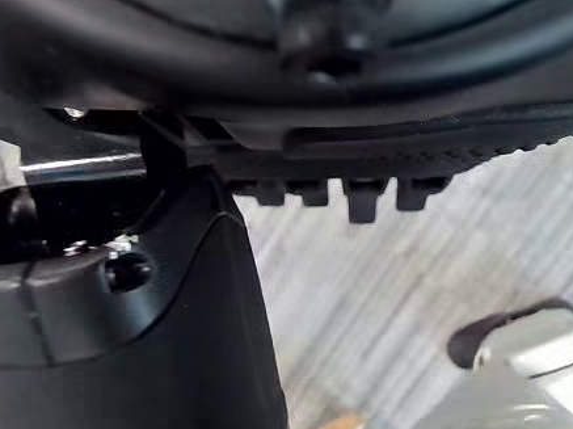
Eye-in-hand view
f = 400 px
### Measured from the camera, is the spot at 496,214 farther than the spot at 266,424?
yes

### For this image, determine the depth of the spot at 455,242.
Seen from the camera, the spot at 455,242 lies at a depth of 61.2 cm.

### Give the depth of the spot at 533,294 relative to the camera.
From the look of it, the spot at 533,294 is 56.6 cm from the camera.

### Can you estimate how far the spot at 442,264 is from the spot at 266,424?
A string stretched from the spot at 266,424 to the spot at 442,264 would measure 60.4 cm.

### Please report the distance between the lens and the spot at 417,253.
The range from the camera to the spot at 417,253 is 63.6 cm.

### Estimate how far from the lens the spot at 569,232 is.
Seen from the camera, the spot at 569,232 lies at a depth of 54.9 cm.

